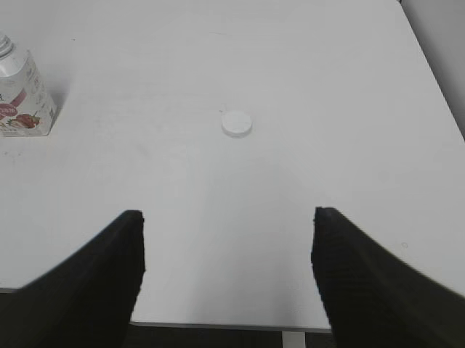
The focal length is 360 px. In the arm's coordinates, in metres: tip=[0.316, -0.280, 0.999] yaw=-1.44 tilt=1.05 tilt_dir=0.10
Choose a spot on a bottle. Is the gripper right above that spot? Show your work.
Bottle: at (27, 108)
Spot straight below the gripper: below the picture
Gap right in the picture ≈ -0.222 m
Gap up in the picture ≈ 0.252 m
Picture right, in the arm's axes = (cos(yaw), sin(yaw)) = (cos(-1.44), sin(-1.44)) = (0.130, -0.991)
Picture up, in the arm's axes = (-sin(yaw), cos(yaw)) = (0.991, 0.130)
Move = gap right · picture right + gap up · picture up = -0.222 · (0.130, -0.991) + 0.252 · (0.991, 0.130) = (0.221, 0.253) m
New position = tip + move = (0.316, -0.280) + (0.221, 0.253) = (0.537, -0.027) m
Length of the move = √(0.221² + 0.253²) = 0.336 m
Lined up (within 0.02 m)? 0.336 ≥ 0.02, so no
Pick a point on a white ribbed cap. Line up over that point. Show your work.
White ribbed cap: at (5, 43)
Spot straight below the gripper: below the picture
Gap right in the picture ≈ -0.221 m
Gap up in the picture ≈ 0.270 m
Picture right, in the arm's axes = (cos(yaw), sin(yaw)) = (cos(-1.44), sin(-1.44)) = (0.130, -0.991)
Picture up, in the arm's axes = (-sin(yaw), cos(yaw)) = (0.991, 0.130)
Move = gap right · picture right + gap up · picture up = -0.221 · (0.130, -0.991) + 0.270 · (0.991, 0.130) = (0.239, 0.254) m
New position = tip + move = (0.316, -0.280) + (0.239, 0.254) = (0.555, -0.026) m
Length of the move = √(0.239² + 0.254²) = 0.349 m
Lined up already (within 0.02 m)? 0.349 ≥ 0.02, so no
